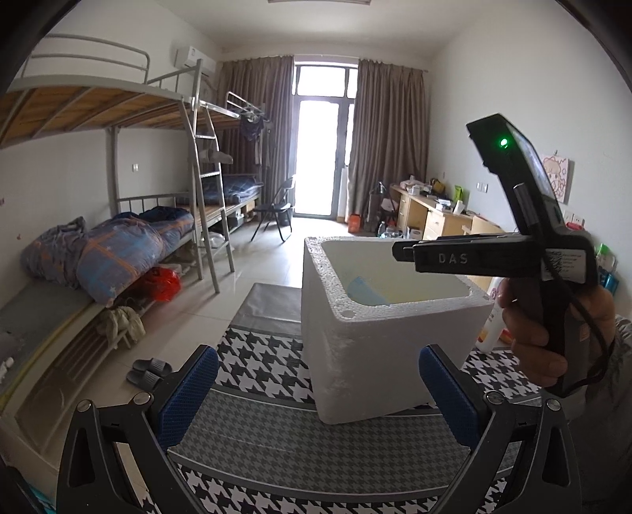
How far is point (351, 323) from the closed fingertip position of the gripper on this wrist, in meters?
0.044

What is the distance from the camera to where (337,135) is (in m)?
3.307

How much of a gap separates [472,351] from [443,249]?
329 millimetres

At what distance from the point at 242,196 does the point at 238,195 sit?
9.4 centimetres

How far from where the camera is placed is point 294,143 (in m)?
3.305

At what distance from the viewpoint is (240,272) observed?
2.133m

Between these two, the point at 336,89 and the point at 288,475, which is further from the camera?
the point at 336,89

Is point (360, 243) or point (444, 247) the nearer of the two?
point (444, 247)

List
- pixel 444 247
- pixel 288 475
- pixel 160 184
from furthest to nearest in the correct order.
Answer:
pixel 160 184 → pixel 288 475 → pixel 444 247

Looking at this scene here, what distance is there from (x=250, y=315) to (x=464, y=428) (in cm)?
39.7

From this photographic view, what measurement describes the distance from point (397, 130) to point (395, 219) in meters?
1.478

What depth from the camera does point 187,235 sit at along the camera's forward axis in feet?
5.341

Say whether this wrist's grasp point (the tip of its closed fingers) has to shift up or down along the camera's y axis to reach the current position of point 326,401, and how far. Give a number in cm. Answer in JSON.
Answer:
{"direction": "down", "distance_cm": 9.0}

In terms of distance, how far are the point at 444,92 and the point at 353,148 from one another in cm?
165.3

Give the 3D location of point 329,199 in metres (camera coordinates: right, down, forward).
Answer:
(0.188, -1.225, 3.780)

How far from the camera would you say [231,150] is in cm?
331.5

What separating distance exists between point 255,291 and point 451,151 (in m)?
3.058

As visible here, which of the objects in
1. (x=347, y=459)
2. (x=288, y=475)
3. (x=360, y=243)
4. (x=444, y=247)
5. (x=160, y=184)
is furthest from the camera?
(x=160, y=184)

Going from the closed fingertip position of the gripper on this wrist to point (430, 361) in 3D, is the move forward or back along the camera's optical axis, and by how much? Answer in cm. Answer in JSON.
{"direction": "back", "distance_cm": 3.4}

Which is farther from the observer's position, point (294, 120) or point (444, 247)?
point (294, 120)

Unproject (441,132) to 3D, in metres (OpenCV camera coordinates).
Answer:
(1.696, -1.961, 2.611)

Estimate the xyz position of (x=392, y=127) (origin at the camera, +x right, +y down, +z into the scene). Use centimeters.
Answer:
(111.6, -223.3, 305.8)

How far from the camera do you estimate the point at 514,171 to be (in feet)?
0.316

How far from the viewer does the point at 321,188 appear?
3707 millimetres

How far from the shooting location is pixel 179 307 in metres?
1.569

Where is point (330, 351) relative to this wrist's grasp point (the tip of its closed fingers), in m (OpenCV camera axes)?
(0.010, 0.027, 0.062)

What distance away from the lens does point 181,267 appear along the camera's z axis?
191.8 centimetres
